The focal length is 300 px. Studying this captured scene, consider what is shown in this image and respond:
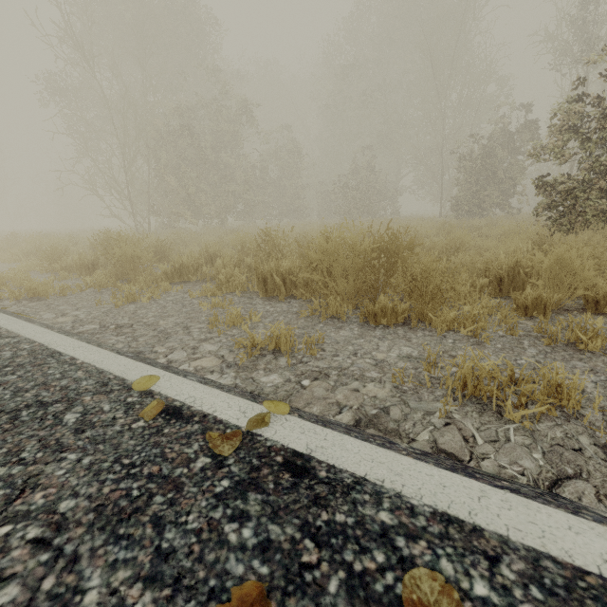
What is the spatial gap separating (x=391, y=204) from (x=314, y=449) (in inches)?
905

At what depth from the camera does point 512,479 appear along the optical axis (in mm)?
1011

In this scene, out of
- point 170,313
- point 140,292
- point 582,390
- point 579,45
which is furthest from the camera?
point 579,45

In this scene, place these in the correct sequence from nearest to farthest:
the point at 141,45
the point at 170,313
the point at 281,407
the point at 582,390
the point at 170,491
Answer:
the point at 170,491
the point at 281,407
the point at 582,390
the point at 170,313
the point at 141,45

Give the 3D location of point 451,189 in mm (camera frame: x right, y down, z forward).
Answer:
(8322, -6407, 17016)

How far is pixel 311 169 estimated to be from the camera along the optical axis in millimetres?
27234

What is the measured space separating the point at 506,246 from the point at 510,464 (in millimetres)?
4056

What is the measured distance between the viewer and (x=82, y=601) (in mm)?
603

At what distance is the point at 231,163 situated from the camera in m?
16.1

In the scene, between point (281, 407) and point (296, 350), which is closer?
point (281, 407)

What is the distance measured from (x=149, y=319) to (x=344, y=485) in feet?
8.71

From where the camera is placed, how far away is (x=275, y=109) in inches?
1229

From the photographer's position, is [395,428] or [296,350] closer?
[395,428]

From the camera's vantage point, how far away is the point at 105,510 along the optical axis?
800 millimetres

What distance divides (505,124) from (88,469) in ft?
55.7

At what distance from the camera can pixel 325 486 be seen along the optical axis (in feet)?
2.87

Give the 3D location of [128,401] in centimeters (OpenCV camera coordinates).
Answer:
(-76, 43, 132)

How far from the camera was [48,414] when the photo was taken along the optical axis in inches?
48.2

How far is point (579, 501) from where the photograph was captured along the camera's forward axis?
0.93m

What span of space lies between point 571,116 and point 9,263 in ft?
40.8

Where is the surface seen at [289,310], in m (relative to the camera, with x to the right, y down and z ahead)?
(-0.14, 0.07, 3.04)

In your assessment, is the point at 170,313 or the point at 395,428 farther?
the point at 170,313
